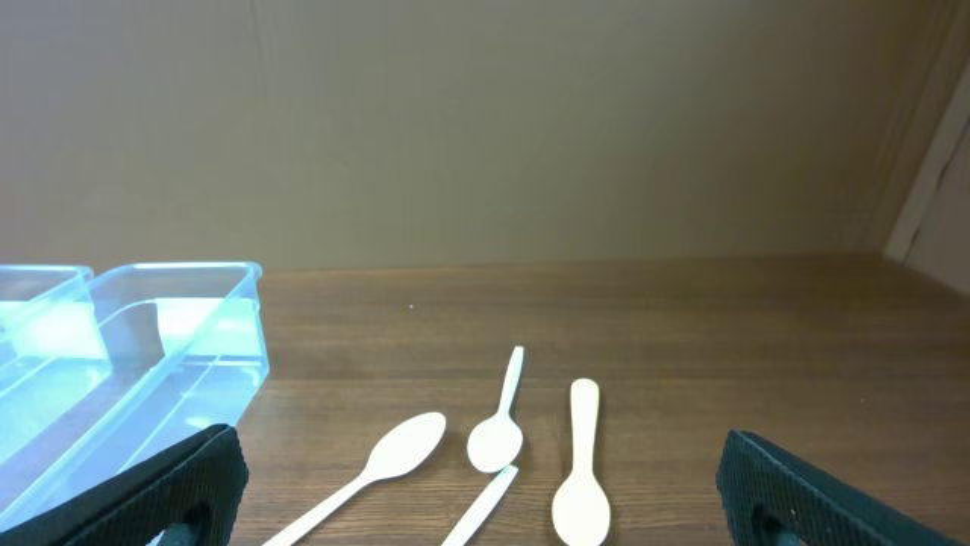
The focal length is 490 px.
Could you estimate how far the white spoon at pixel <405, 446> is from the fingertips of the gripper (cm)? Answer in JSON. Answer: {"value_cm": 27.1}
